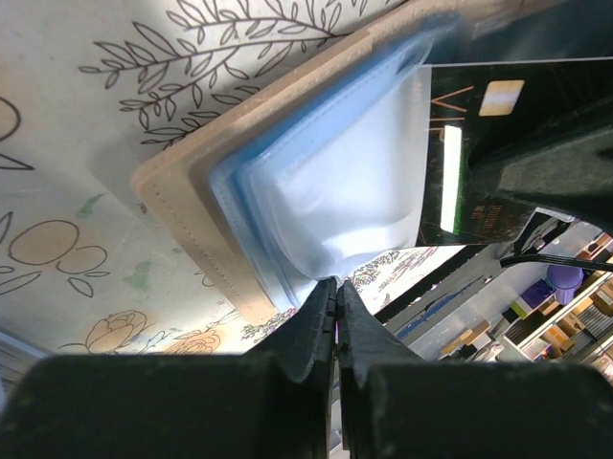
tool tip to the black VIP card @ x=495, y=99 along axis: 18mm
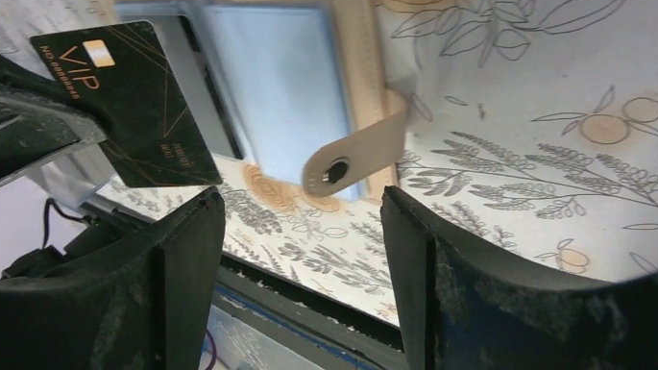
tool tip to the dark card @ x=107, y=61 along axis: 45mm
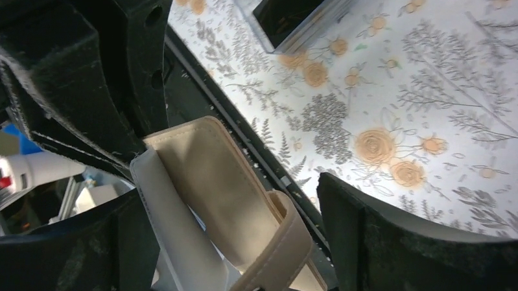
tool tip to the thin black credit card @ x=292, y=1 along axis: 206mm
